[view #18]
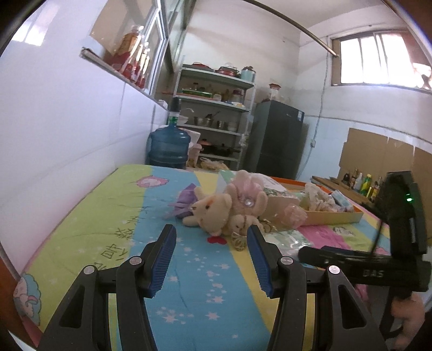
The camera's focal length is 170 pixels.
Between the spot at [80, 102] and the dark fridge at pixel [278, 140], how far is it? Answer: Around 219.9 cm.
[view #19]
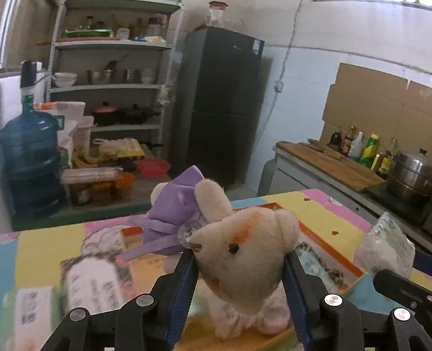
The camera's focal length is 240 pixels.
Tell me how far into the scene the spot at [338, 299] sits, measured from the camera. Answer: Around 7.0 cm.
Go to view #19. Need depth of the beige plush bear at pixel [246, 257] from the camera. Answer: Around 10.5 cm.
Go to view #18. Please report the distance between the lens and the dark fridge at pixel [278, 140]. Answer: Around 204.7 cm.
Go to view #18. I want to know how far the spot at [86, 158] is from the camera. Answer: Around 26.8 cm.
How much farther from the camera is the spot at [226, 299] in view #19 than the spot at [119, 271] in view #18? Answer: 4.9 cm.
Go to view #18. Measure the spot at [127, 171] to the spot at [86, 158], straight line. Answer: Around 15.9 cm.
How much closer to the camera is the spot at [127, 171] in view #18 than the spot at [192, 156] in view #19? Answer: 164.9 cm.
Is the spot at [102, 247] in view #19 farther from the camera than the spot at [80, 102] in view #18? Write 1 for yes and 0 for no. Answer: 1
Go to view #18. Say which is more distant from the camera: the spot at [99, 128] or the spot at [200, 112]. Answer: The spot at [200, 112].
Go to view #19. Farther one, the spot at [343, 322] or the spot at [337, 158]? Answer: The spot at [337, 158].
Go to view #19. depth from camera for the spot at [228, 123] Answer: Around 211.5 cm.
